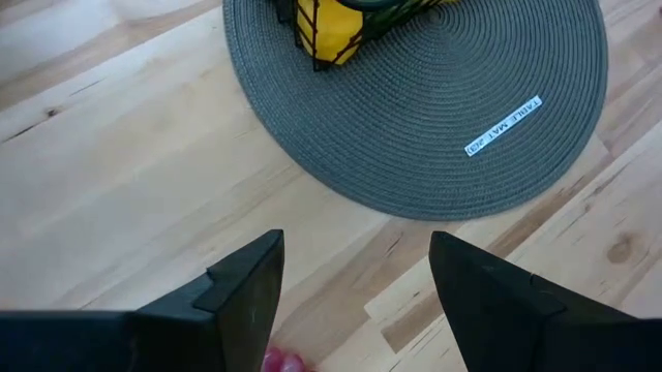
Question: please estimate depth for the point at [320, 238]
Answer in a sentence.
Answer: It's 26.1 centimetres away.

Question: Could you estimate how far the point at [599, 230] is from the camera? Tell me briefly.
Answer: Close to 30.3 centimetres.

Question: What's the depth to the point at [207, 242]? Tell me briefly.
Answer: Around 24.7 centimetres.

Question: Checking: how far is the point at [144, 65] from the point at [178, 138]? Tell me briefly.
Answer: About 6.5 centimetres apart.

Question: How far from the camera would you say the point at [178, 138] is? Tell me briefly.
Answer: Approximately 25.5 centimetres.

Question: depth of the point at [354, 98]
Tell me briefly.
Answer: Maybe 28.2 centimetres.

